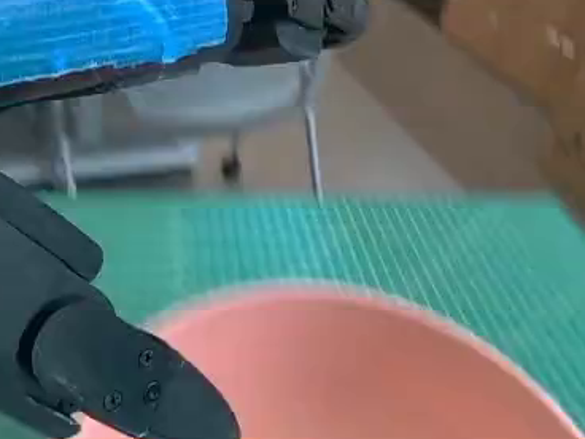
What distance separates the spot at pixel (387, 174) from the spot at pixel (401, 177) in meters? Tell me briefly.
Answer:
roughly 0.039 m
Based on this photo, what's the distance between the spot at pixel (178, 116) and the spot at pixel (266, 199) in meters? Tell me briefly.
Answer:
About 0.558 m, straight-line.
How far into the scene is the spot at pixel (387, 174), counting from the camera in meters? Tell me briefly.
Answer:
1.743 m or so.
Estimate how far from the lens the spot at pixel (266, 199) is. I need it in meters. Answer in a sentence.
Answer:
It's about 0.506 m away.
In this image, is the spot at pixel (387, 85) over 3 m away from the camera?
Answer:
no
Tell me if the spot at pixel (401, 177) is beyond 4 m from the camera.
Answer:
no
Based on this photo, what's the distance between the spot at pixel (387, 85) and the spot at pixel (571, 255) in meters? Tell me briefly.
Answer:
Estimated: 1.765 m.
